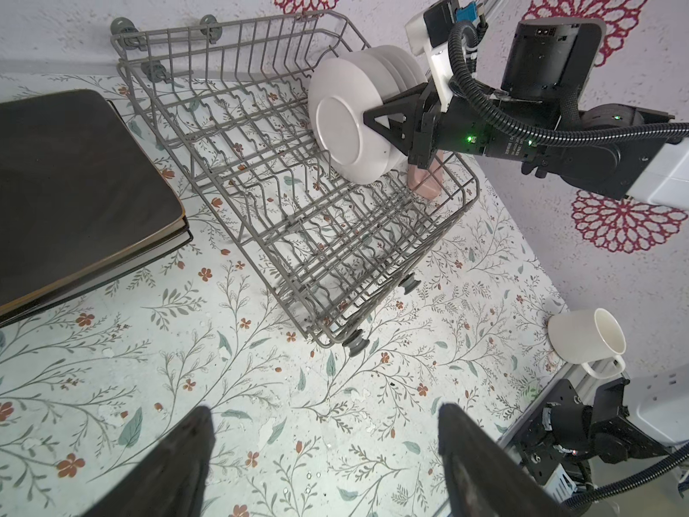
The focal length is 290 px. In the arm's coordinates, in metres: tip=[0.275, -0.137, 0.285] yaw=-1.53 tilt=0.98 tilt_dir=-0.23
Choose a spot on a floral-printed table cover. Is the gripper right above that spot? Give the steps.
Floral-printed table cover: pixel (66, 393)
Going straight down, the gripper lands at: (235, 416)
Offset right in the picture ≈ -0.162 m
Offset up in the picture ≈ 0.020 m
Picture right, in the arm's axes = (cos(yaw), sin(yaw)) = (cos(-1.53), sin(-1.53)) = (0.041, -0.999)
Picture up, in the arm's axes = (-sin(yaw), cos(yaw)) = (0.999, 0.041)
Move = offset right × picture right + offset up × picture up = -0.162 × (0.041, -0.999) + 0.020 × (0.999, 0.041) = (0.013, 0.163) m
Goal = tip + move = (0.275, -0.137) + (0.013, 0.163) = (0.288, 0.026) m
Distance to move = √(0.013² + 0.163²) = 0.164 m
Lined up (within 0.02 m)? 0.164 ≥ 0.02, so no
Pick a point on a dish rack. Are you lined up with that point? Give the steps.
Dish rack: pixel (333, 239)
Going straight down, the gripper lands at: (235, 416)
Offset right in the picture ≈ 0.123 m
Offset up in the picture ≈ 0.239 m
Picture right, in the arm's axes = (cos(yaw), sin(yaw)) = (cos(-1.53), sin(-1.53)) = (0.041, -0.999)
Picture up, in the arm's axes = (-sin(yaw), cos(yaw)) = (0.999, 0.041)
Move = offset right × picture right + offset up × picture up = 0.123 × (0.041, -0.999) + 0.239 × (0.999, 0.041) = (0.244, -0.113) m
Goal = tip + move = (0.275, -0.137) + (0.244, -0.113) = (0.519, -0.250) m
Distance to move = √(0.244² + (-0.113)²) = 0.269 m
Lined up (within 0.02 m)? 0.269 ≥ 0.02, so no
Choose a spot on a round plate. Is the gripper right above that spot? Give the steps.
Round plate: pixel (344, 94)
Going straight down, the gripper lands at: (235, 416)
Offset right in the picture ≈ 0.086 m
Offset up in the picture ≈ 0.380 m
Picture right, in the arm's axes = (cos(yaw), sin(yaw)) = (cos(-1.53), sin(-1.53)) = (0.041, -0.999)
Picture up, in the arm's axes = (-sin(yaw), cos(yaw)) = (0.999, 0.041)
Move = offset right × picture right + offset up × picture up = 0.086 × (0.041, -0.999) + 0.380 × (0.999, 0.041) = (0.383, -0.070) m
Goal = tip + move = (0.275, -0.137) + (0.383, -0.070) = (0.658, -0.207) m
Distance to move = √(0.383² + (-0.070)²) = 0.389 m
Lined up (within 0.02 m)? 0.389 ≥ 0.02, so no
